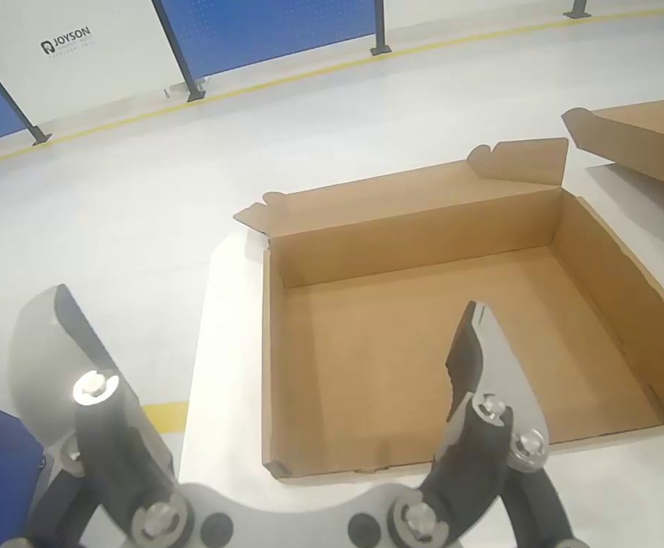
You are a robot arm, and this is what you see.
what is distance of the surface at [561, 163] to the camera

about 38.1 cm

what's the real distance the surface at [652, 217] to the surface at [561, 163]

about 14.4 cm

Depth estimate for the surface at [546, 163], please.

about 40.6 cm

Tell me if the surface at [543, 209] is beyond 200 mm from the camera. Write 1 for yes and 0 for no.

1

